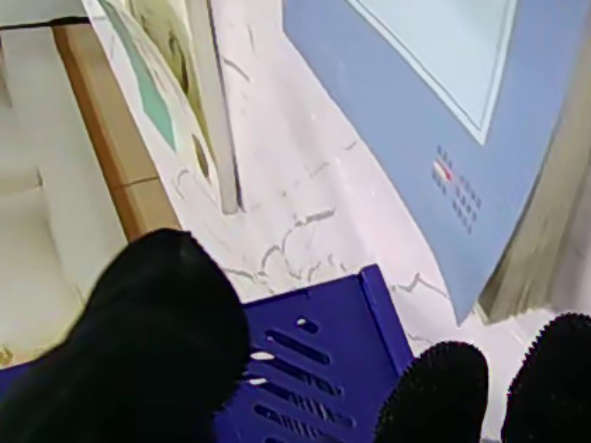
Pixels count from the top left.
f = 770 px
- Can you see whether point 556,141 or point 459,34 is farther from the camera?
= point 459,34
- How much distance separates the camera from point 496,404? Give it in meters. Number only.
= 0.197
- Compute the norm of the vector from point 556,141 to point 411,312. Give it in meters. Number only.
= 0.117
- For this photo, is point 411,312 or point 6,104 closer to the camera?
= point 411,312
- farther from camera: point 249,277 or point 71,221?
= point 71,221
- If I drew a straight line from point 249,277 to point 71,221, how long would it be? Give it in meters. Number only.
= 0.546
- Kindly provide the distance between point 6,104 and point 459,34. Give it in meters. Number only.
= 1.022
